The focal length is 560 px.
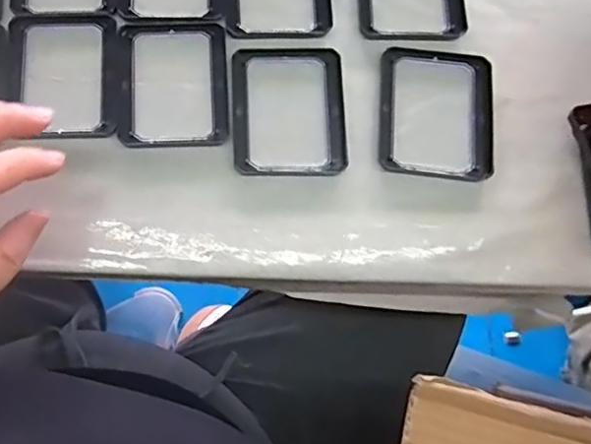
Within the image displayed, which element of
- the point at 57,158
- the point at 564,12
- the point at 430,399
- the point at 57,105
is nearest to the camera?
the point at 57,158

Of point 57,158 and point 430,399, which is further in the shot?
point 430,399

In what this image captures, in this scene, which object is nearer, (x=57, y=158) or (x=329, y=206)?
(x=57, y=158)

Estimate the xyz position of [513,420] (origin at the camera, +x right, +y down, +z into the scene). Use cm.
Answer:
(11.9, 10.9, 36.5)

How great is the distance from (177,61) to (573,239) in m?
0.261

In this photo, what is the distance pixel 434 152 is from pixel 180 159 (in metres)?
0.155

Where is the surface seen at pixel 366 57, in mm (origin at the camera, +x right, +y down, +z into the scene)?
(43, -106, 362)

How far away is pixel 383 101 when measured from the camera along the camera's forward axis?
0.361 metres

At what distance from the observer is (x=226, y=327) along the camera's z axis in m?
0.515

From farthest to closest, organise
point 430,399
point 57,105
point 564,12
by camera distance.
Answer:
point 564,12 → point 430,399 → point 57,105

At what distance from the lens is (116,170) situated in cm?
32.4

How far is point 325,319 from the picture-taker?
482 mm

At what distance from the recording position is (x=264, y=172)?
13.37 inches

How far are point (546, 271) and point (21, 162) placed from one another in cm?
30.3

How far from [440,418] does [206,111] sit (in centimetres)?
22.1

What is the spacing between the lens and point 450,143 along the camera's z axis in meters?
0.366

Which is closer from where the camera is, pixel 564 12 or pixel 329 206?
pixel 329 206

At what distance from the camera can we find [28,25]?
322 millimetres

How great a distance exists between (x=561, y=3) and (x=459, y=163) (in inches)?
5.41

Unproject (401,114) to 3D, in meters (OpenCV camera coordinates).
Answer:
(0.064, -0.069, 0.364)

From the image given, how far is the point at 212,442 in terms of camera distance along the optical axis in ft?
0.891

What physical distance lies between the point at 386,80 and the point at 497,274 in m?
0.133

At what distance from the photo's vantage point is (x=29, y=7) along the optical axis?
0.322 m
